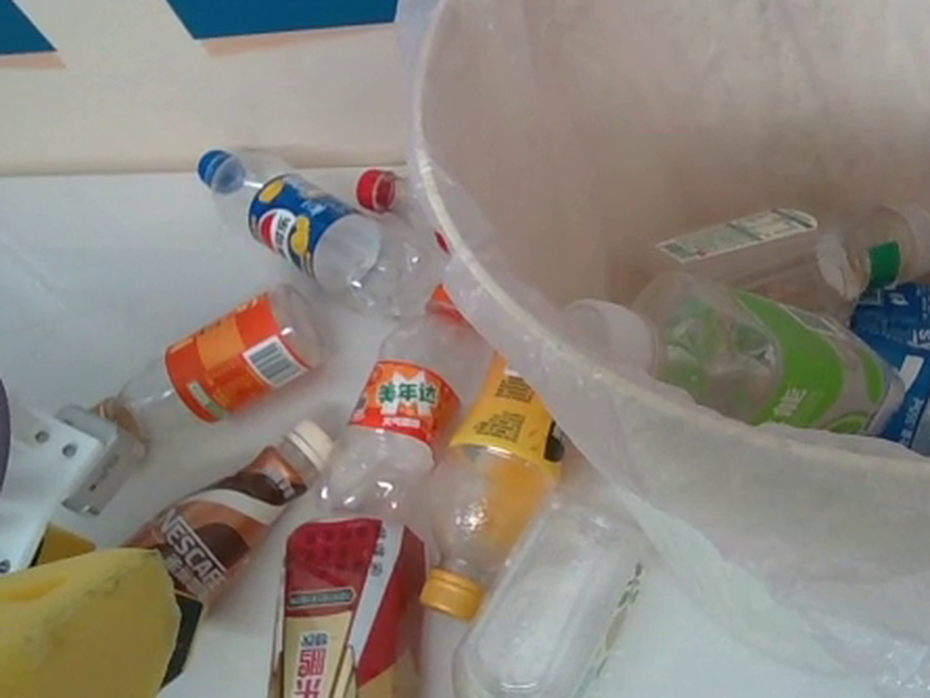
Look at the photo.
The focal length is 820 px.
Seen from the camera, does reaching the red-and-gold bottle @ (329, 657) from its right put the hand between the green-labelled bottle @ (778, 368) and the red-and-gold bottle @ (329, 657)?
yes
A robot computes the horizontal offset from the green-labelled bottle @ (778, 368) to the red-and-gold bottle @ (329, 657) in image pixels, with x increasing rightward. Is that offset negative or positive?
negative
